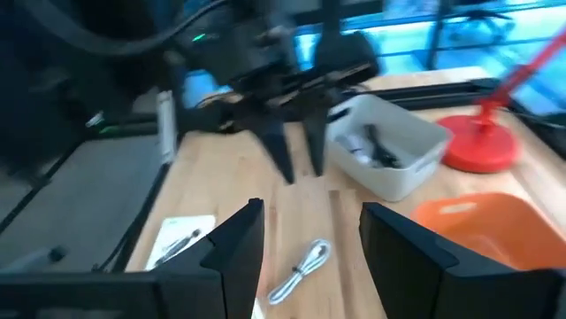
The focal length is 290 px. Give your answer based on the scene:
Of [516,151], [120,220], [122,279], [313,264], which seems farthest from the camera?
[120,220]

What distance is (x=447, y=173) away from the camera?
0.50 meters

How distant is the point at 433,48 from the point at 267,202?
2.88 m

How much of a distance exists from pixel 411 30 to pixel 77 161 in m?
3.48

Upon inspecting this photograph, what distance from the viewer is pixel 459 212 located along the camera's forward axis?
377 mm

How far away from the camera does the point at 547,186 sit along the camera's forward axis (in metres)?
0.46

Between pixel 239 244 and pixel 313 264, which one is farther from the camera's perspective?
pixel 313 264

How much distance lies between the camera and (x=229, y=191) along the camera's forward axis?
1.717ft

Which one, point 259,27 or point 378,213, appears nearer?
point 378,213

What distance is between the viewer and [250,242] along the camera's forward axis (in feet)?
0.26

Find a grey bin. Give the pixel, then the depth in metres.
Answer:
(388, 145), 0.562 metres

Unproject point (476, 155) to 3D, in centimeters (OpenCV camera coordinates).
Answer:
(32.2, -0.9, 49.1)

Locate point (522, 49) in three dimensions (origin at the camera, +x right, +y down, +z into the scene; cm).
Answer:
(232.3, -111.2, 283.4)

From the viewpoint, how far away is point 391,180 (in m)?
0.43

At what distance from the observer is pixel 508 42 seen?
294.3cm

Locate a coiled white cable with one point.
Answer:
(301, 271)

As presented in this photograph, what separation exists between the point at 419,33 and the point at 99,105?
3.39m

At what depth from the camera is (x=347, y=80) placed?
248 millimetres

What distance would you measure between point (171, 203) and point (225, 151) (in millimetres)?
159
